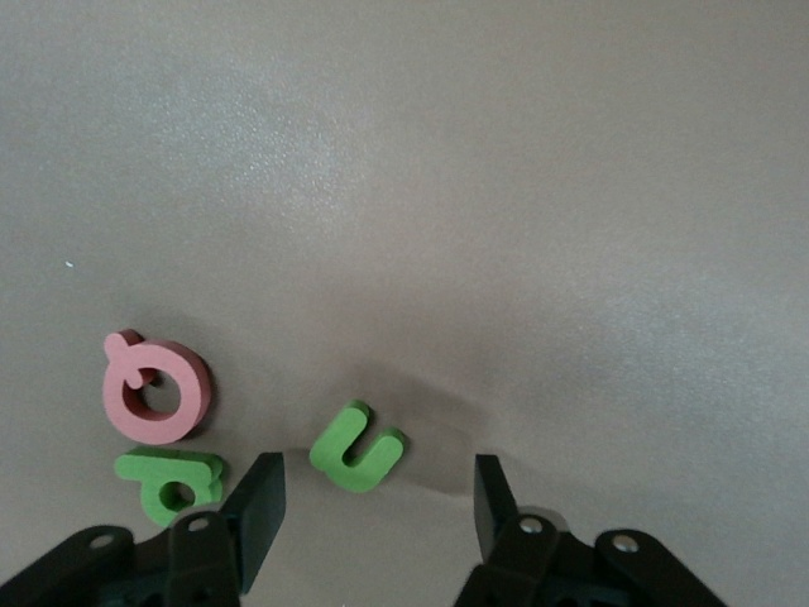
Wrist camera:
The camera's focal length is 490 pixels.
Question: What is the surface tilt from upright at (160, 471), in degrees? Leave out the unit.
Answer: 87

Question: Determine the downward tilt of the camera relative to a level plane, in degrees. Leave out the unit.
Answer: 83

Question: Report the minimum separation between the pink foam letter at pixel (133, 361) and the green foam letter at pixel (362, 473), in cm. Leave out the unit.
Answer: 3.5

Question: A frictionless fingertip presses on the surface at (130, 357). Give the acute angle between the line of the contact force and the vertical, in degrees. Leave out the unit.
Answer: 1

